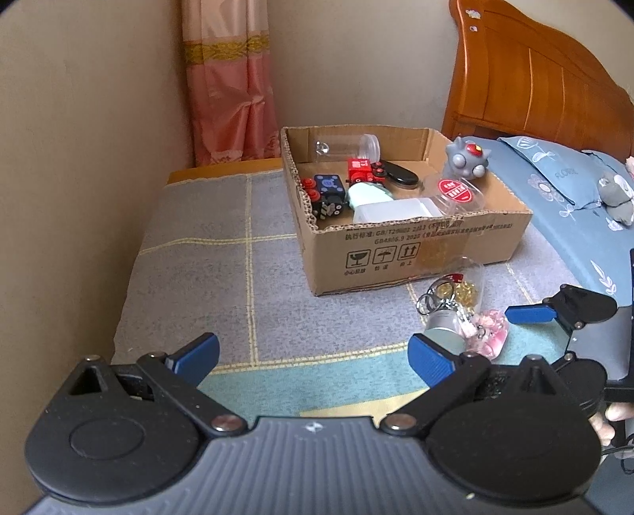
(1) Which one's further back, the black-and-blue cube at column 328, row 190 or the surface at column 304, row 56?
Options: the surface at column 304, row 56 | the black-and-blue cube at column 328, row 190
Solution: the surface at column 304, row 56
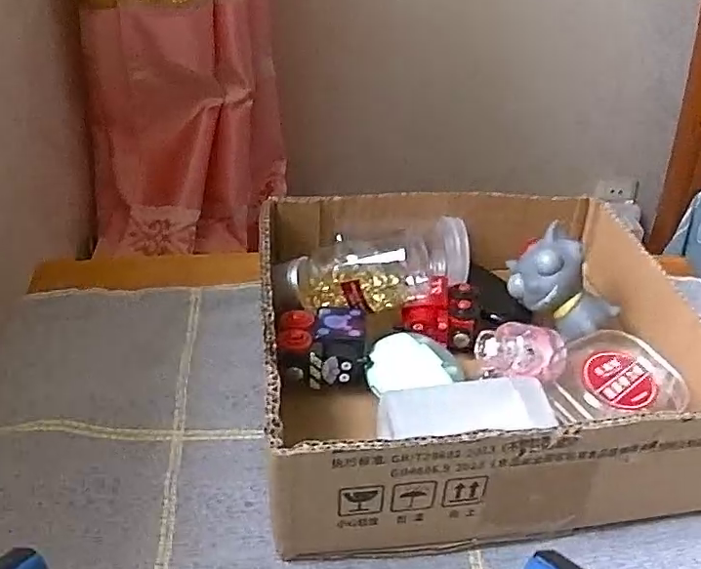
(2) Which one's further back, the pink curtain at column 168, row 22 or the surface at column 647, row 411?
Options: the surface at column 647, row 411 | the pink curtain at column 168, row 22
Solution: the pink curtain at column 168, row 22
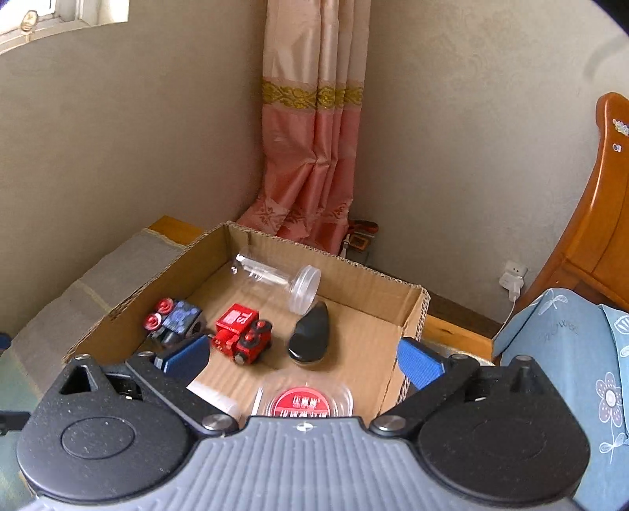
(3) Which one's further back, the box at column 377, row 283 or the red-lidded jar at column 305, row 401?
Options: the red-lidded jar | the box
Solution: the box
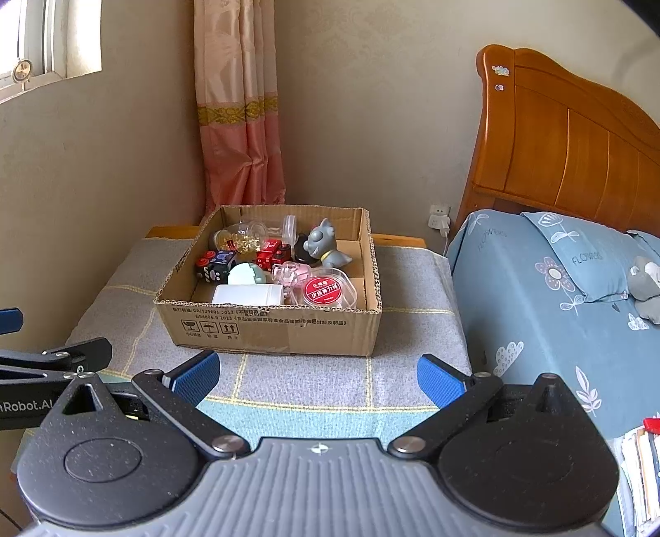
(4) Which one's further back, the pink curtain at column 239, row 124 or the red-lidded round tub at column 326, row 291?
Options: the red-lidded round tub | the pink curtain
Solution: the pink curtain
